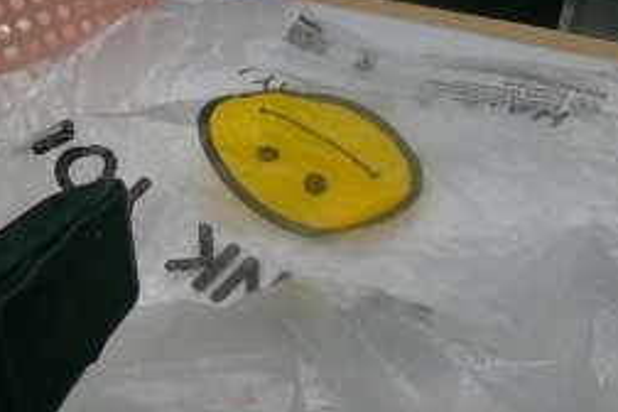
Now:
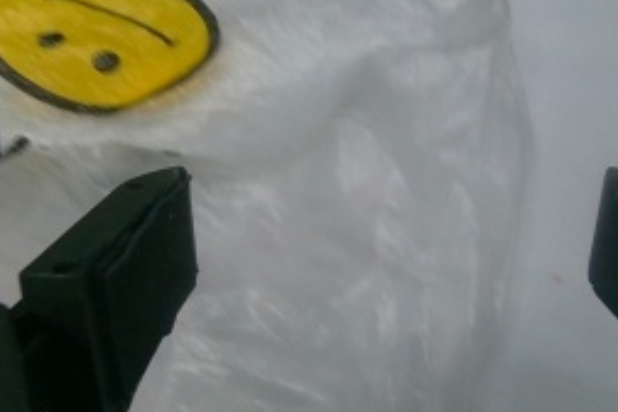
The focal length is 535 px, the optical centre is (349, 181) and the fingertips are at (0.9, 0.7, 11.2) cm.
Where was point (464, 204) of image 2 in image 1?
out of view
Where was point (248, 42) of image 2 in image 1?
[450, 189]
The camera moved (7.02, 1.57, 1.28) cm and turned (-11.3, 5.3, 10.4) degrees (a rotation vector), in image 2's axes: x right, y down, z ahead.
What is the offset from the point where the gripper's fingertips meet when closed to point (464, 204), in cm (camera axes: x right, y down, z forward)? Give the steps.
Match in image 1: out of view, so can't triangulate
Estimated depth ≈ 17.4 cm
Right of the camera = (x - centre x) · depth / focal length = (464 - 349) · 17.4 / 535 = 3.7 cm
Down from the camera = (y - centre y) · depth / focal length = (204 - 181) · 17.4 / 535 = 0.7 cm
Offset = (right, down, depth) - fingertips = (3.7, 0.7, 17.4) - (0.9, 0.7, 11.2) = (2.8, 0.0, 6.2) cm
Is that point where the fingertips would close? no
